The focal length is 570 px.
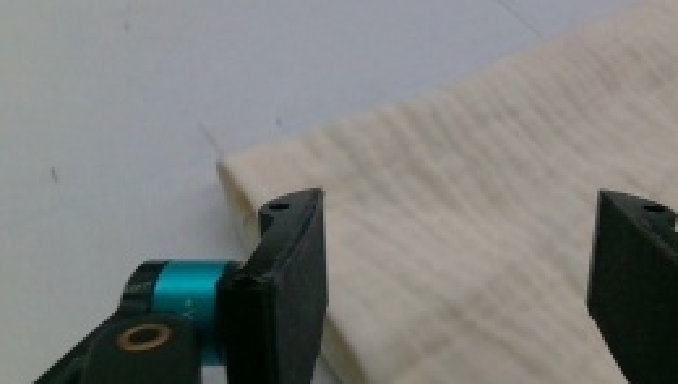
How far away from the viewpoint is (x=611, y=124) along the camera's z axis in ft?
0.631

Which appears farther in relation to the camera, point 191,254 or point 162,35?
point 162,35

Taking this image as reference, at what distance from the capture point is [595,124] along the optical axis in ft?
0.626

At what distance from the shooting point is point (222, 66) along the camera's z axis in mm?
205

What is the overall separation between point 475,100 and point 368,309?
0.272 feet

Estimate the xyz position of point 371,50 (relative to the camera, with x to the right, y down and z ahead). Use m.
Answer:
(0.013, -0.054, 0.218)

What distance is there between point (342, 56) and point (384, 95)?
2.5 cm

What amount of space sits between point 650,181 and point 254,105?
0.135 m

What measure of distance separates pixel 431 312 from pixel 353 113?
8.0cm

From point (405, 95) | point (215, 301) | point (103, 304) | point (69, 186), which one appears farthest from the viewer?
point (405, 95)

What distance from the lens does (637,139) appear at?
0.625ft

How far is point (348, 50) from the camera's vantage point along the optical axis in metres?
0.217

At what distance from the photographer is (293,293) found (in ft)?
0.259

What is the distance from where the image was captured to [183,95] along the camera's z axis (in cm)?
19.4

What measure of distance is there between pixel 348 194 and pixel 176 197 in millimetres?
49

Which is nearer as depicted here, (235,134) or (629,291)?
(629,291)

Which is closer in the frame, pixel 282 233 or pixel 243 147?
pixel 282 233

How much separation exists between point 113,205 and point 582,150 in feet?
0.478

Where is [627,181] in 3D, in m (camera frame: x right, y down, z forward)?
(0.095, -0.004, 0.178)

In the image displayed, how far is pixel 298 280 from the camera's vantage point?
8.2cm

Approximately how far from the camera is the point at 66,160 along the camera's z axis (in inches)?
6.78

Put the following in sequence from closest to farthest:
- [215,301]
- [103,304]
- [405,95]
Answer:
1. [215,301]
2. [103,304]
3. [405,95]

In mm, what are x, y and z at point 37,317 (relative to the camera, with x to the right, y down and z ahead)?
(-70, 29, 140)
